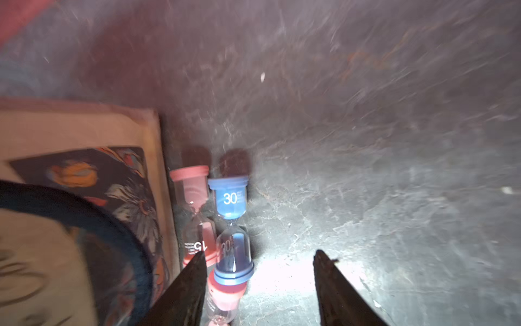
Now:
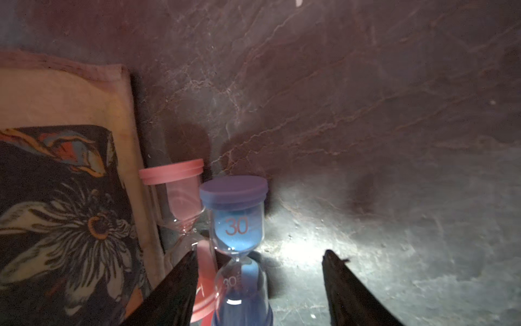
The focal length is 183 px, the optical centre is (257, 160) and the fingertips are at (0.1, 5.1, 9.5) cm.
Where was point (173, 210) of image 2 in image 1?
[188, 199]
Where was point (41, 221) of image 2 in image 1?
[123, 195]
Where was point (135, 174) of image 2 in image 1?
[158, 180]
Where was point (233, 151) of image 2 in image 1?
[227, 161]
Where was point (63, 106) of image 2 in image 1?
[123, 135]
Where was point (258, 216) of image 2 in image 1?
[243, 195]
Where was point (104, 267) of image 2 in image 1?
[147, 232]
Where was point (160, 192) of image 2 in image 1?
[179, 188]
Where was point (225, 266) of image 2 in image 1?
[222, 233]
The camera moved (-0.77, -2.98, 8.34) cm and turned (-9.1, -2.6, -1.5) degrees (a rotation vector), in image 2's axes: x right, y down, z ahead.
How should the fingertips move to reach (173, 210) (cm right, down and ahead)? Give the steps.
Match in image 1: (188, 199)
Lens distortion: small
Corrected for the turn = (188, 199) rotated by (9.1, 2.6, 1.5) degrees = (198, 167)
Disparity in y = 167 - 210 = -43 px
Pixels from centre = 167 - 160 = 7 px
Depth = (focal length * move down - pixels from centre * move ahead) / disparity = (183 * (-2.98) - 7 * 8.34) / (-43) = (-545.34 - 58.38) / (-43) = -603.72 / (-43) = 14.0 cm
Right of the camera: about -6.4 cm
Down from the camera: about 3.6 cm
From the fingertips = (right, down, depth) - fingertips = (-6.4, 3.6, 14.0) - (0.1, 5.1, 9.5) = (-6.5, -1.5, 4.5) cm
Between the fingers? no
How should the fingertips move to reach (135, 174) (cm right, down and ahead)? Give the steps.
Match in image 1: (158, 180)
Lens distortion: small
Corrected for the turn = (158, 180) rotated by (9.1, 2.6, 1.5) degrees = (169, 148)
Disparity in x = 169 - 135 = 34 px
Pixels from centre = 169 - 257 = -88 px
Depth = (focal length * move right - pixels from centre * move ahead) / disparity = (183 * (-0.77) - (-88) * 8.34) / 34 = (-140.91 - (-733.92)) / 34 = 593.01 / 34 = 17.4 cm
Right of the camera = (x - centre x) * depth / focal length = (135 - 257) * 17.4 / 183 = -11.6 cm
Down from the camera = (y - centre y) * depth / focal length = (174 - 160) * 17.4 / 183 = 1.3 cm
From the fingertips = (right, down, depth) - fingertips = (-11.6, 1.3, 17.4) - (0.1, 5.1, 9.5) = (-11.7, -3.8, 7.9) cm
Between the fingers? no
